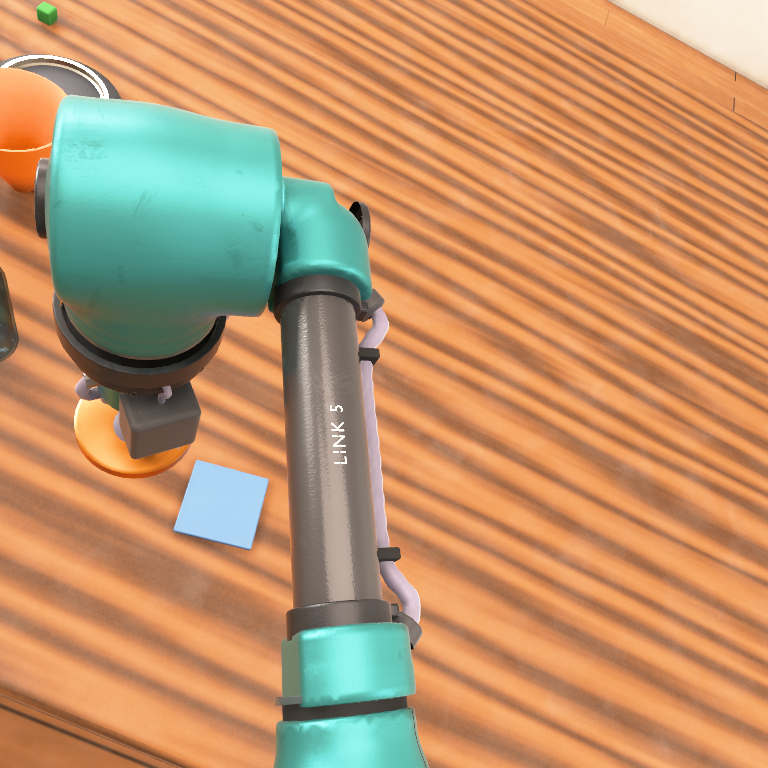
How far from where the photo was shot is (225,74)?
90.6 centimetres

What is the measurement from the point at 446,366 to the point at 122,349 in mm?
553

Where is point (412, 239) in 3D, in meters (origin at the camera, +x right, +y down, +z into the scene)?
(0.036, -0.182, 0.871)

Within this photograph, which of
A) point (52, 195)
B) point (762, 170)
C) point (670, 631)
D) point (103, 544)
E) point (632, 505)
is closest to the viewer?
point (52, 195)

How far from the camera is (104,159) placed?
20.8cm

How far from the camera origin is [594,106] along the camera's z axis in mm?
1149

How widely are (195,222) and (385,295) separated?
1.974 ft

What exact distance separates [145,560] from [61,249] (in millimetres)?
438

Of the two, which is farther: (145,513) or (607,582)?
(607,582)

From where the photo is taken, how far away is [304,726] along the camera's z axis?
0.183 metres

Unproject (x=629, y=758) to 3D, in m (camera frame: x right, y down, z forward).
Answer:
(0.228, 0.348, 0.643)

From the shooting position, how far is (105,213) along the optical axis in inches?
8.24

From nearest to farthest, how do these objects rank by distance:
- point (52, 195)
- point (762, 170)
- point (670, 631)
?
1. point (52, 195)
2. point (670, 631)
3. point (762, 170)

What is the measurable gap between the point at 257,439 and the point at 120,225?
478mm

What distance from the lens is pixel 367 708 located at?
0.608 feet

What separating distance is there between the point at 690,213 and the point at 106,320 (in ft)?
3.453

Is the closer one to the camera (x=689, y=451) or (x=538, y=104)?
(x=689, y=451)

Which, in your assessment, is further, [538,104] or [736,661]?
[538,104]

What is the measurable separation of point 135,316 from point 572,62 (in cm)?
116.3

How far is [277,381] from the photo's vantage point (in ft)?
2.343

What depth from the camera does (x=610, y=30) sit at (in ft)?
9.387

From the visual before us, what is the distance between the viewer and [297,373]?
230 millimetres

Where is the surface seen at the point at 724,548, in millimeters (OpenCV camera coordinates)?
(391, 189, 795)
